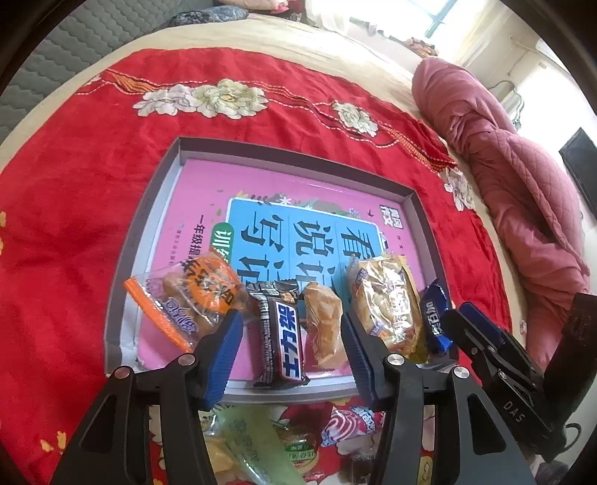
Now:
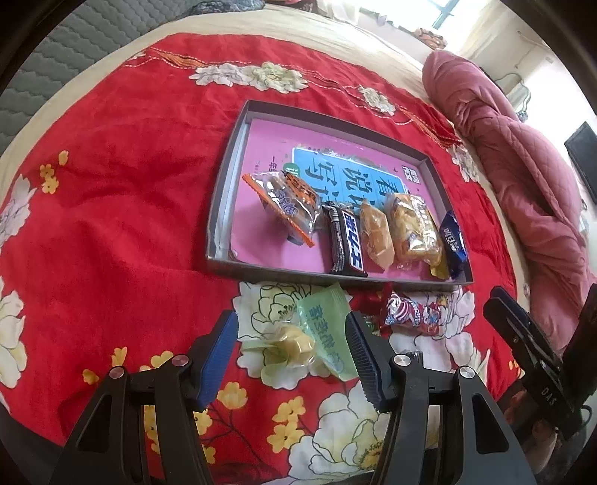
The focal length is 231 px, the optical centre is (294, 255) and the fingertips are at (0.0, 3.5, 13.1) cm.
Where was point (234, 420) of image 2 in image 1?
out of view
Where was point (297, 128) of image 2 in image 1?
[243, 167]
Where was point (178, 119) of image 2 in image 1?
[101, 169]
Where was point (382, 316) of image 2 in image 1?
[319, 438]
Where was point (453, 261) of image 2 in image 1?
[434, 344]
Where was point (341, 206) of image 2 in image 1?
[281, 287]
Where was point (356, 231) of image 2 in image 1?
[295, 328]
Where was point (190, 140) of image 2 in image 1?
[108, 199]
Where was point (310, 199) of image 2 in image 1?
[221, 300]
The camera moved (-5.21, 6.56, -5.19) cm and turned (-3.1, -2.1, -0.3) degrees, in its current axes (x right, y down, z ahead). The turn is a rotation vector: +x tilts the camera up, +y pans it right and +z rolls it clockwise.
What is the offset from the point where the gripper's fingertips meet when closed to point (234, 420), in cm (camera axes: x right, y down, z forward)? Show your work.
Match in image 1: out of view, so can't triangulate
Estimated depth: about 12.9 cm
Right of the camera: about -4.3 cm
Down from the camera: about 11.7 cm
Offset = (right, down, depth) - fingertips = (-4.3, 11.7, 12.9) - (0.0, 3.5, 13.1) = (-4.3, 8.2, -0.2) cm
Between the fingers? no
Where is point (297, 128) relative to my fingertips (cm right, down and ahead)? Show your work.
Match in image 1: (243, 167)
Lens distortion: too large to triangulate
Estimated depth: about 28.0 cm
Right of the camera: about 0.5 cm
Down from the camera: about -17.4 cm
Offset = (right, down, depth) - fingertips = (0.5, -17.4, 28.0) - (0.0, 3.5, 13.1) = (0.5, -20.9, 14.9) cm
Between the fingers? no
